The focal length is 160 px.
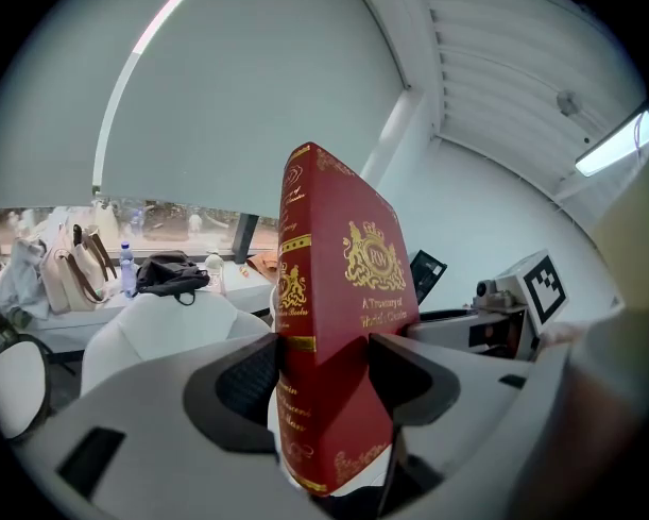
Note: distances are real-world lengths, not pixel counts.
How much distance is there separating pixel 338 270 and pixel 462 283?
257.1cm

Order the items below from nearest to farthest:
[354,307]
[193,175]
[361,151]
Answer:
[354,307] → [193,175] → [361,151]

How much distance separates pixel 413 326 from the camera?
125mm

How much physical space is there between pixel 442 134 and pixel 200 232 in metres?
3.21

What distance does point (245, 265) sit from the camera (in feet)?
3.60

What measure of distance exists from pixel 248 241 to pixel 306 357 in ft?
3.61

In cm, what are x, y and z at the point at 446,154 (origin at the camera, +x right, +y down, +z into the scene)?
(179.4, -154.5, 176.2)

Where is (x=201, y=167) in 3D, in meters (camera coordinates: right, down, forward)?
(-0.557, -0.417, 0.560)

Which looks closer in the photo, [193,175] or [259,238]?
[193,175]

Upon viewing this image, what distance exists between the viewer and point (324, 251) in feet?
0.31

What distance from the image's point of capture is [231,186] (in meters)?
0.72

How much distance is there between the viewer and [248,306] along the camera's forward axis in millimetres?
1017

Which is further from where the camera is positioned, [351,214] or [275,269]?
[275,269]

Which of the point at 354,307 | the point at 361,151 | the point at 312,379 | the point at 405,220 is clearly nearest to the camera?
the point at 312,379

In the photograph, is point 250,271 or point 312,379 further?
point 250,271

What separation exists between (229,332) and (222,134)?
892mm

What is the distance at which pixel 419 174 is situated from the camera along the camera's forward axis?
2004mm

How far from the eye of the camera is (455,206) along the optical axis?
5.903ft

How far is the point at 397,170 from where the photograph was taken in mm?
1555

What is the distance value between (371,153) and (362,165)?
0.545 feet

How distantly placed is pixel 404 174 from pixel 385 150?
1.824 ft

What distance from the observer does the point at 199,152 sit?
514mm

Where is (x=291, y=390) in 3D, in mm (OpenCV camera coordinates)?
(-18, 72, 73)
